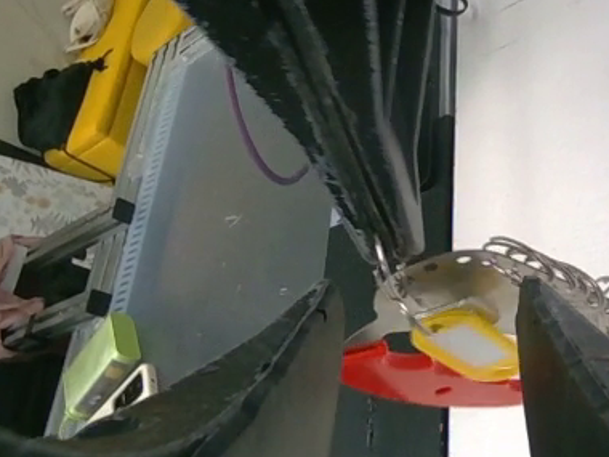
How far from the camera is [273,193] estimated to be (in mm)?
709

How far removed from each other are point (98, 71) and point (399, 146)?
266.4 centimetres

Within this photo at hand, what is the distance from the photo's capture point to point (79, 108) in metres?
2.643

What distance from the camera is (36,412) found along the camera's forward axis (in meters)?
0.949

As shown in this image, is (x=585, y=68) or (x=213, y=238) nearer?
(x=585, y=68)

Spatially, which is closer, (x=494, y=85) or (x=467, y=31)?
(x=494, y=85)

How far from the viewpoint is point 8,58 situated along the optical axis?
9.164 ft

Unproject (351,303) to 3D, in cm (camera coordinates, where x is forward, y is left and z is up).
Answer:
(55.4, -3.9, -5.9)

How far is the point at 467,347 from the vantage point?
19.8cm

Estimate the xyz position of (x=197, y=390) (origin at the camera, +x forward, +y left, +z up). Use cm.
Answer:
(9.1, 1.3, -2.0)

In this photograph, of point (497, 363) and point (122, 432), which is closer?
point (122, 432)

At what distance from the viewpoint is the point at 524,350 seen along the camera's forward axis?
0.414 feet

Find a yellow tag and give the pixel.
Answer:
(468,342)

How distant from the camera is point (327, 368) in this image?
12.7 centimetres

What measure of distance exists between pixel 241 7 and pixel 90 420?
72.0cm

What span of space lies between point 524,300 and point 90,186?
2736mm

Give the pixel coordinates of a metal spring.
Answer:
(604,297)

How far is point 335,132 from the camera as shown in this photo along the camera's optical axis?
165 millimetres

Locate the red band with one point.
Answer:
(404, 374)

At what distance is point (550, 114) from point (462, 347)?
32.5cm
